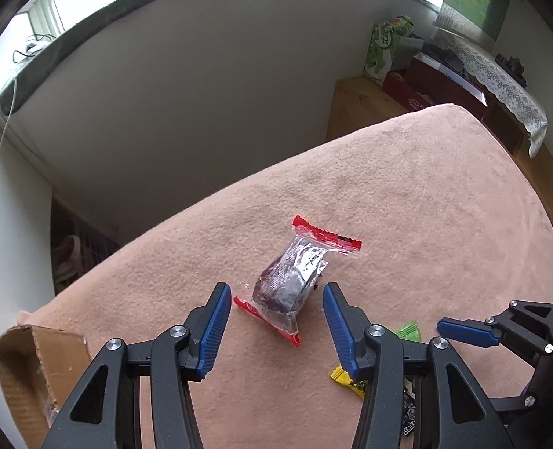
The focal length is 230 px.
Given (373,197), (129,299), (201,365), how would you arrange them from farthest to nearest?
(373,197) > (129,299) > (201,365)

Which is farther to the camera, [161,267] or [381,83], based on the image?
[381,83]

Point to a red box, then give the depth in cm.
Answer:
(410,92), 56.0 cm

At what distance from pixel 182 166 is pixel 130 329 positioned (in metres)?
0.592

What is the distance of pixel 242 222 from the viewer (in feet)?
0.570

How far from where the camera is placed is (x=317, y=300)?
14.9 centimetres

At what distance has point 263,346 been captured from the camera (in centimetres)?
13.6

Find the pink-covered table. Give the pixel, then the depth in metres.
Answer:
[428,206], 0.180 metres

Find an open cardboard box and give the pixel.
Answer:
[25, 371]

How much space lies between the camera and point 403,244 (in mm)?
165

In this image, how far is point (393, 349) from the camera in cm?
6.2

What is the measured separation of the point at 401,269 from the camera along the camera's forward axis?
0.513 feet

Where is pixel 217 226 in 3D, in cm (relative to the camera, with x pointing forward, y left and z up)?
(17.2, 4.6, -0.2)

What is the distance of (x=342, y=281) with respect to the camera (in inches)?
6.06

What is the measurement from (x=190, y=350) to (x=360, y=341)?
0.062m

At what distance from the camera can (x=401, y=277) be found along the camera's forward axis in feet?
0.505

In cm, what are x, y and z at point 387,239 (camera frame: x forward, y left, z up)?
(16.7, -8.9, -1.2)

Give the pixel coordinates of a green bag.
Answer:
(384,48)

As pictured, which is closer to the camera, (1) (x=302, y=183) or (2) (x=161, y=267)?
(2) (x=161, y=267)

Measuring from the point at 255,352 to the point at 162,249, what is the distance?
10.6cm
